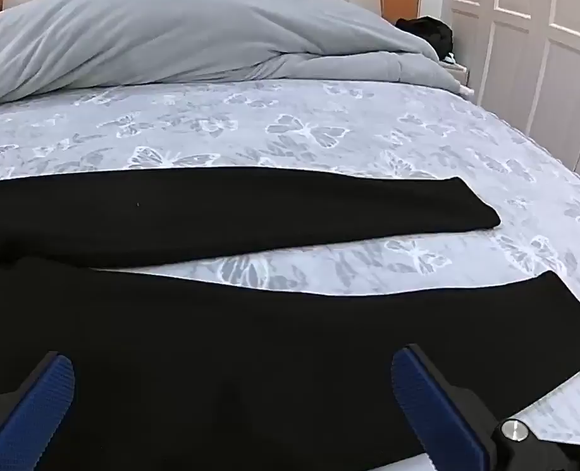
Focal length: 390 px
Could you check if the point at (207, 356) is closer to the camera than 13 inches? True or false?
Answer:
true
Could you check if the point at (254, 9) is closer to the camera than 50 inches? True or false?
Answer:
true
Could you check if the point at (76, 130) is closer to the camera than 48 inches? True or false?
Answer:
true
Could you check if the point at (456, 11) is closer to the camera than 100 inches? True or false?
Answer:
true
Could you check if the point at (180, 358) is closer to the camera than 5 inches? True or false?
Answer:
false
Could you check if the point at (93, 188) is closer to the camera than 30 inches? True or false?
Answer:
true
